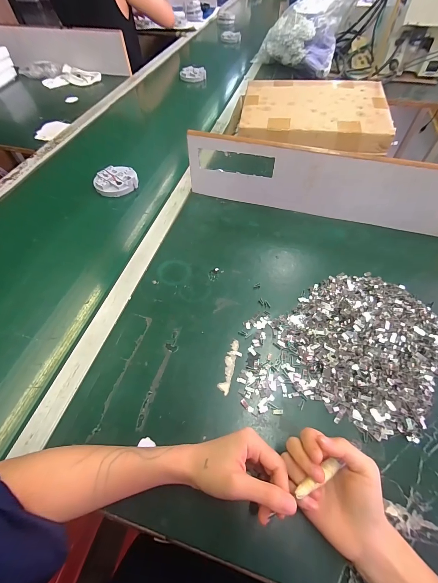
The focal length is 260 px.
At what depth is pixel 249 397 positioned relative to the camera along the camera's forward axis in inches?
13.88

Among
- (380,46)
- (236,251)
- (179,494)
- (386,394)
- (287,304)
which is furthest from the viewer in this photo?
(380,46)

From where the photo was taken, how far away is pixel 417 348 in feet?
1.236

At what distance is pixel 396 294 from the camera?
43.1cm

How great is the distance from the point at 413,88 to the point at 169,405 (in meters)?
1.393

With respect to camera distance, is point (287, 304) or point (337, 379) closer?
point (337, 379)

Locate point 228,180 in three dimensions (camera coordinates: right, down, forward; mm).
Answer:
(21, -244, 563)

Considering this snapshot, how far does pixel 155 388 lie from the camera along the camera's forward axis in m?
0.361

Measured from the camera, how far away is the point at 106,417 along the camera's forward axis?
0.343 m

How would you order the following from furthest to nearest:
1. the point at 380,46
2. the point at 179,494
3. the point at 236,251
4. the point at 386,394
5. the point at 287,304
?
the point at 380,46
the point at 236,251
the point at 287,304
the point at 386,394
the point at 179,494

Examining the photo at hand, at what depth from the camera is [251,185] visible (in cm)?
55.6

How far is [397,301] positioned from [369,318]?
0.237 ft

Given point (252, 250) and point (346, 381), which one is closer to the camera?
point (346, 381)

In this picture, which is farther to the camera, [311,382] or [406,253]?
[406,253]

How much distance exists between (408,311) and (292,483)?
320 millimetres

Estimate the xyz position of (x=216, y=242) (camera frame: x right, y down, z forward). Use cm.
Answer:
(-0.5, -9.8, 51.9)

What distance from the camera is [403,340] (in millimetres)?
378

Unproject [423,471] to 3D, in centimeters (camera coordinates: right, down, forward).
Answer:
(24.5, 21.6, 30.8)

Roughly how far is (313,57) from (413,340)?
109.1 centimetres

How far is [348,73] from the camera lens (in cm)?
101.6

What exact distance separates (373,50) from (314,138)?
83.0cm

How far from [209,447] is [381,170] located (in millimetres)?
527

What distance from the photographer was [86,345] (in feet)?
1.298
